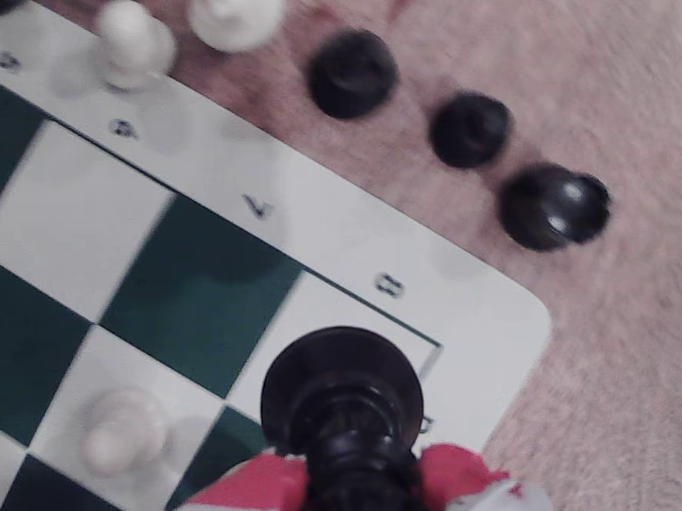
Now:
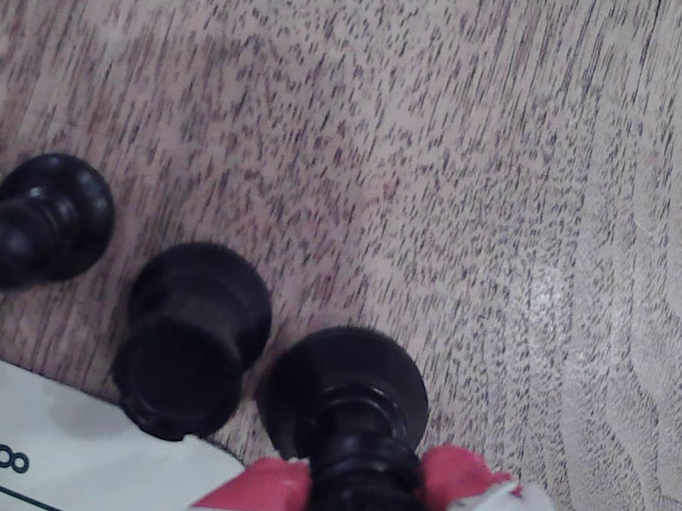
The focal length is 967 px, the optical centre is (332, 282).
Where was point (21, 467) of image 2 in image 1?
[396, 293]
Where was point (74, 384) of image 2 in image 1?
[451, 240]
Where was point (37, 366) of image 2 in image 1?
[427, 224]
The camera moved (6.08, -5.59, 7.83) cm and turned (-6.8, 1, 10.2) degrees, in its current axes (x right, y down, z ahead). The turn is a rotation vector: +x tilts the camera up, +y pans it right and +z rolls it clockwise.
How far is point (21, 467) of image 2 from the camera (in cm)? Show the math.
Same point in image 1: (396, 293)
Lens distortion: too large to triangulate
Estimated depth ≈ 14.7 cm
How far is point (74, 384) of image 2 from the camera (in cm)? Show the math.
Same point in image 1: (451, 240)
Lens distortion: too large to triangulate
Estimated depth ≈ 14.5 cm
